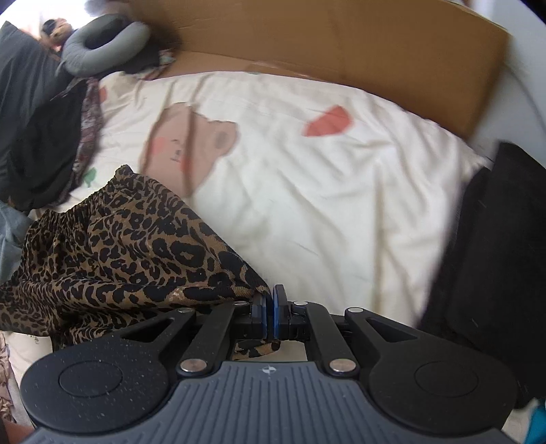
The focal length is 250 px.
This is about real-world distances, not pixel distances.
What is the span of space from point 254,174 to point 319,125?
0.103 meters

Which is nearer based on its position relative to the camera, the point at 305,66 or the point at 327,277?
the point at 327,277

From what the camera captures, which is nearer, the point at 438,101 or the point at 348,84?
the point at 438,101

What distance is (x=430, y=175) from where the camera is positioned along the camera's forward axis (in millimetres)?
238

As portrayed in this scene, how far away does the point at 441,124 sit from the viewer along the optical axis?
0.883 ft

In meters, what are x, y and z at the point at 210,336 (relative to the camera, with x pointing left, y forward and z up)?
(0.018, 0.071, -0.032)

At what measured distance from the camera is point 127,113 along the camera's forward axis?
458 millimetres

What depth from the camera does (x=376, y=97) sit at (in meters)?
0.292

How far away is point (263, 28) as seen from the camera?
369 millimetres

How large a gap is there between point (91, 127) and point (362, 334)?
61.9 centimetres

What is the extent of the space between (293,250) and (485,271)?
0.196 metres

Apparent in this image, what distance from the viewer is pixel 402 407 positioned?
38 mm

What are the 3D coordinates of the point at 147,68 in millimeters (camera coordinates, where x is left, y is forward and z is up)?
(323, 522, 434)

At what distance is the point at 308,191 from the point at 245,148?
104 millimetres

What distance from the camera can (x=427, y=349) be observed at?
56mm

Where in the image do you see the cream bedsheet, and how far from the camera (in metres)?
[307,191], 0.261 metres

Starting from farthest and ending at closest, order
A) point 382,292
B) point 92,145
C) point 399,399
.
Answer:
point 92,145
point 382,292
point 399,399

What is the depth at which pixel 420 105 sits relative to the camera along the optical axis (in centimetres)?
27.3
